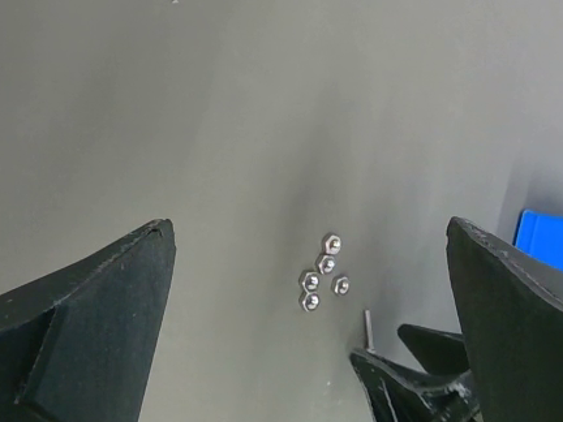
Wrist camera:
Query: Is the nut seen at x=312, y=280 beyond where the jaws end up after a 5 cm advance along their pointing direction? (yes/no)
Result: Yes
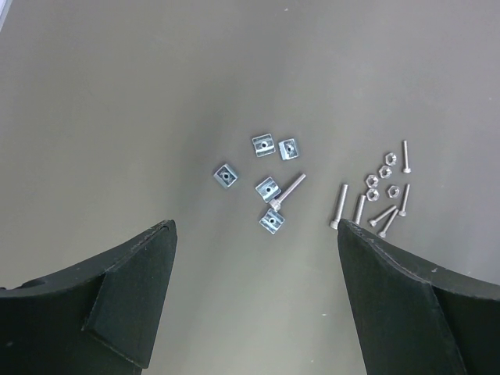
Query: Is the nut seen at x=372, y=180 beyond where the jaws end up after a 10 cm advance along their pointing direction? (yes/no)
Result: Yes
